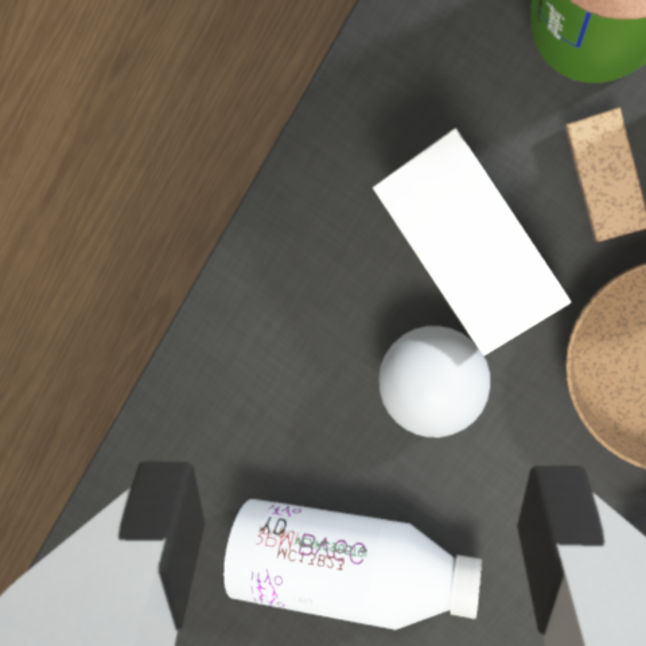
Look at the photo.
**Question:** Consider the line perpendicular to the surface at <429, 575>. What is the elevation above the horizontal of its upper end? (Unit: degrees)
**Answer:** ~45 deg

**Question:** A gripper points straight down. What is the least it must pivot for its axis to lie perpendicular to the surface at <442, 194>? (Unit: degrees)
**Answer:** ~0 deg

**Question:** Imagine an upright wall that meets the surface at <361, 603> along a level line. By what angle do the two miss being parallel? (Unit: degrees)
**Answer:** ~80 deg

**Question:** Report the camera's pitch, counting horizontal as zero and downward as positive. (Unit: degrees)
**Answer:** ~72 deg

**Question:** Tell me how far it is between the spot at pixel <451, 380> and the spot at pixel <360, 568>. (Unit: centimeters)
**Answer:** ~11 cm

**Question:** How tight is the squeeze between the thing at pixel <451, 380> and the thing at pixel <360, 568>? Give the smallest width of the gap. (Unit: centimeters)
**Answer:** ~5 cm

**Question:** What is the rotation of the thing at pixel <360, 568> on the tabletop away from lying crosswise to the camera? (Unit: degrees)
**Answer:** ~3 deg

